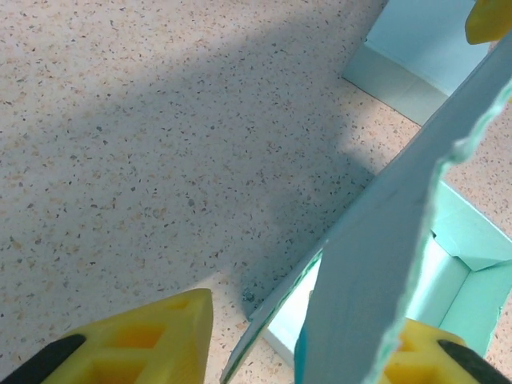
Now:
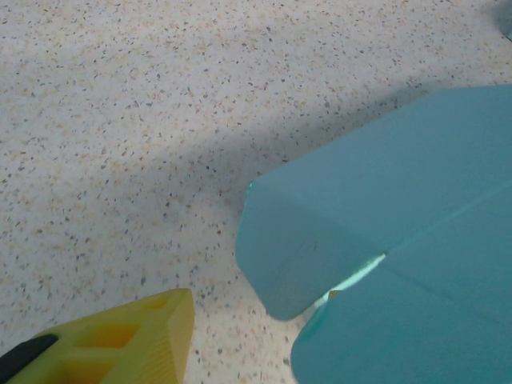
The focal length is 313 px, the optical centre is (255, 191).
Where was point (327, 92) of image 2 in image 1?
[187, 187]
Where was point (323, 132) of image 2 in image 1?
[195, 238]
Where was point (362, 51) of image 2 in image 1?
[212, 127]
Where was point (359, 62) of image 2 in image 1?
[213, 141]
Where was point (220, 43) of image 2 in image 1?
[41, 164]
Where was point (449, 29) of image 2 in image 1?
[290, 80]
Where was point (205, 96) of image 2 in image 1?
[38, 242]
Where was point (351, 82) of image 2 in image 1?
[210, 166]
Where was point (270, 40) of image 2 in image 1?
[105, 142]
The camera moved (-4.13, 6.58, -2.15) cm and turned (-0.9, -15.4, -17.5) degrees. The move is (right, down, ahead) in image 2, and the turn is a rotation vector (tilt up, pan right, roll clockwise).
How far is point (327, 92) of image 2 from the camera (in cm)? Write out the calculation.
Same point in image 1: (187, 187)
Lens distortion: small
Corrected for the turn = (187, 187) rotated by (0.9, 15.4, 17.5) degrees = (276, 175)
Disparity in y = 175 - 92 = 83 px
Pixels from centre = 175 - 191 = -16 px
Depth = (focal length * move down - pixels from centre * move ahead) / disparity = (313 * 6.58 - (-16) * (-2.15)) / 83 = (2059.54 - 34.4) / 83 = 2025.14 / 83 = 24.4 cm
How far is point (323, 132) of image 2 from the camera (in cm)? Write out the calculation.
Same point in image 1: (195, 238)
Lens distortion: small
Corrected for the turn = (195, 238) rotated by (0.9, 15.4, 17.5) degrees = (268, 225)
Disparity in y = 225 - 132 = 93 px
Pixels from centre = 225 - 191 = 34 px
Depth = (focal length * move down - pixels from centre * move ahead) / disparity = (313 * 6.58 - 34 * (-2.15)) / 93 = (2059.54 - (-73.1)) / 93 = 2132.64 / 93 = 22.9 cm
